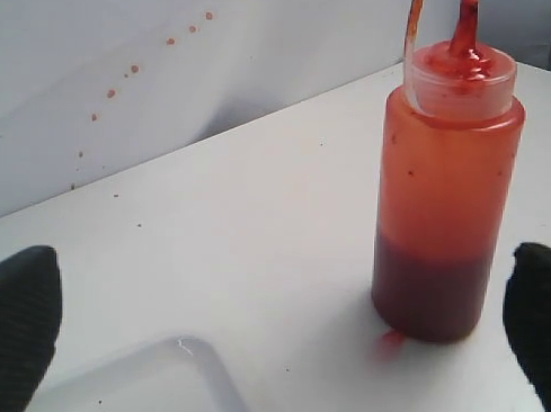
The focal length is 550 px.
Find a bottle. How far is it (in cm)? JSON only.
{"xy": [454, 117], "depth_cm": 27.1}
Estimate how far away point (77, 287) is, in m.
0.379
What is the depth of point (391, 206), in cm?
30.4
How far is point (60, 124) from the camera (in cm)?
44.4
